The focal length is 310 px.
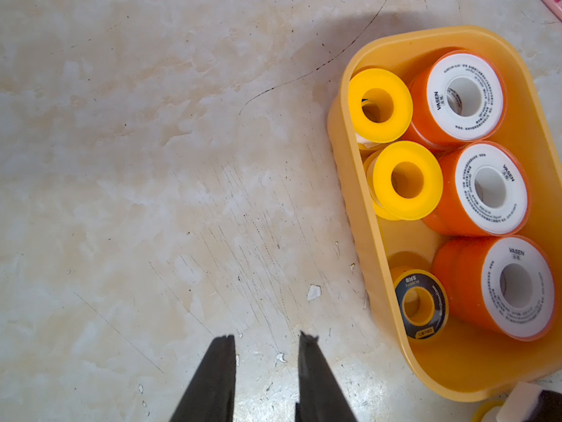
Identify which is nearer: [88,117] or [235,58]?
[88,117]

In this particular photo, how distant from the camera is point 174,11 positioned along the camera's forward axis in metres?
0.260

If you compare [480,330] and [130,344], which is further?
[480,330]

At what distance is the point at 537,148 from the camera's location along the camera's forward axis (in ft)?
0.850

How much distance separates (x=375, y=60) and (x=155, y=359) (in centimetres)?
27.4

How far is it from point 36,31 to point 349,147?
0.273 meters

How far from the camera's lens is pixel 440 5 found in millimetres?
315

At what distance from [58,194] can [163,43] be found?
14.7cm

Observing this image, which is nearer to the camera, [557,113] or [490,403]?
[490,403]

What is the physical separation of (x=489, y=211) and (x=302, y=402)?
22.6 cm

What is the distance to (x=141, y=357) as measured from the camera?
240mm

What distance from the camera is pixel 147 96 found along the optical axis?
25.1 cm

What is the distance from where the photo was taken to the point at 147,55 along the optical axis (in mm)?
253

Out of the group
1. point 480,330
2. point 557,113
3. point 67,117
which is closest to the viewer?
point 67,117

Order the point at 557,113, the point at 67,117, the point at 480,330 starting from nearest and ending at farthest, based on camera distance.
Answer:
the point at 67,117 < the point at 480,330 < the point at 557,113

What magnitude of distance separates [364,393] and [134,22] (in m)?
0.354

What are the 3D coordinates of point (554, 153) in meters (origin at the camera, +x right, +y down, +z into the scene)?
(0.211, -0.043, 0.254)

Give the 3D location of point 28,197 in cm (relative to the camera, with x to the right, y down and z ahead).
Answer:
(-19.8, -1.0, 22.9)

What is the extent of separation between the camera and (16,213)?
227 mm

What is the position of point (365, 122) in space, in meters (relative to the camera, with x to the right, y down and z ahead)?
(0.065, -0.064, 0.240)

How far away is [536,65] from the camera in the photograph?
1.089 feet

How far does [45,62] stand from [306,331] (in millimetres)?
301

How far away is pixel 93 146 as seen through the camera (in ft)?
0.788
